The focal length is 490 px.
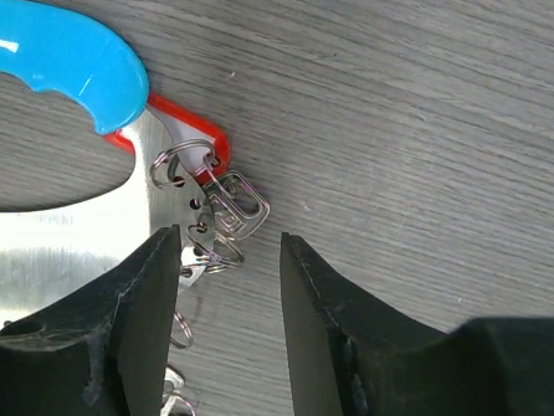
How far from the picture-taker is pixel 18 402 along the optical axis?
4.7cm

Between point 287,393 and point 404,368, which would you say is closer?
point 404,368

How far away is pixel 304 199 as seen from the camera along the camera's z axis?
0.571 ft

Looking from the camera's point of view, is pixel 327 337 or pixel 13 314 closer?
pixel 327 337

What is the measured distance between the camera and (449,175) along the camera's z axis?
0.176 metres

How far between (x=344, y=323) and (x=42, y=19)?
0.427ft

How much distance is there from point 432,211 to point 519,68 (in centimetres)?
5.6

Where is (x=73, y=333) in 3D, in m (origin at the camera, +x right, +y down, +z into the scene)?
(-0.030, 0.019, 0.071)

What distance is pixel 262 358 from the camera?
7.60 inches

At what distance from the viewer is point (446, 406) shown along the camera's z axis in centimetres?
4.4

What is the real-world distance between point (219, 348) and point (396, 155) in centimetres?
9.8

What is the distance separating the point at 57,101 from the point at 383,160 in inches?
4.46

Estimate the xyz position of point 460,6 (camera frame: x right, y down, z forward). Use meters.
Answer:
(0.059, -0.065, 0.159)

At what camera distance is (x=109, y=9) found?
0.149 m

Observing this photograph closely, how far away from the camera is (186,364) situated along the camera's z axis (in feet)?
0.627

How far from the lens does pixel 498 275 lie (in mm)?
190

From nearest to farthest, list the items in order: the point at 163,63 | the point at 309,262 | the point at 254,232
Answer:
the point at 309,262 < the point at 163,63 < the point at 254,232
